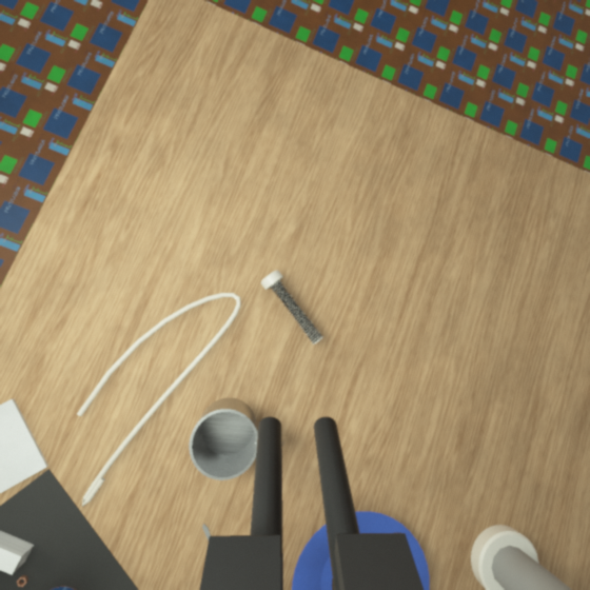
### Checking: how far is the mug at (224, 439) from my camera right now? [cm] Just the number.
51.2

### Range to the bolt at (291, 306)? [cm] Just the number.
52.6

### Which of the surface at (565, 96) or the surface at (64, 552) is the shorter distance from the camera?
surface at (64, 552)

### Distance from camera to the surface at (584, 461) minus distance to the nut at (22, 577): what is it? [cm] Just the number.
11.6

